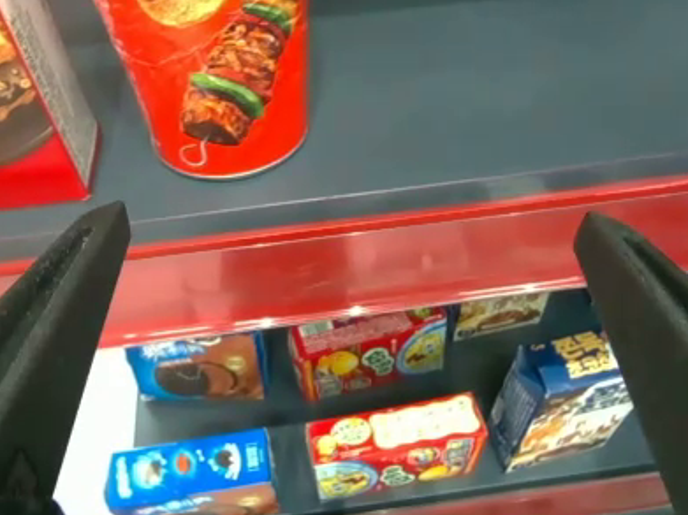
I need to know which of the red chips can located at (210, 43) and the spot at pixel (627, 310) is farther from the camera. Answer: the red chips can located at (210, 43)
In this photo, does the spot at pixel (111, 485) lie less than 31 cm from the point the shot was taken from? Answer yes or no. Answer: no
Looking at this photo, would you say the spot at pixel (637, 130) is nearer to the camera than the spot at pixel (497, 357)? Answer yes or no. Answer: yes
